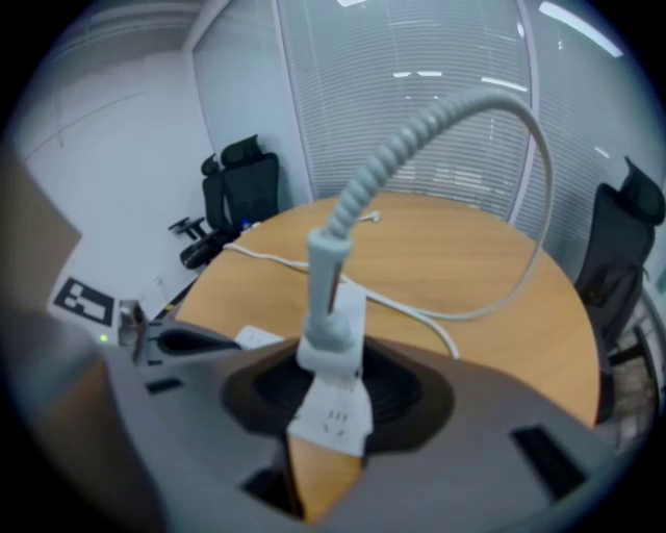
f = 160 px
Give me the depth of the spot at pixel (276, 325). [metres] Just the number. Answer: 0.217
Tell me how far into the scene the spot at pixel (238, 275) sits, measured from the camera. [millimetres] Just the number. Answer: 327
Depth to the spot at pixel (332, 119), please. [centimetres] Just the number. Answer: 59.7
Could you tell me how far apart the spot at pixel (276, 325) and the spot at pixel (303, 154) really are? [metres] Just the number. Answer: 0.903
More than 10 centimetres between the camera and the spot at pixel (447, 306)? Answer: Yes
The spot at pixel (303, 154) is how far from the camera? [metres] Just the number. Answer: 0.772
